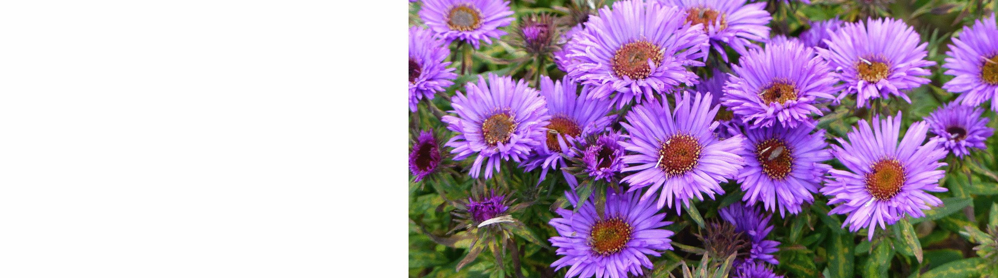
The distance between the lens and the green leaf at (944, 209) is 25.5 centimeters.
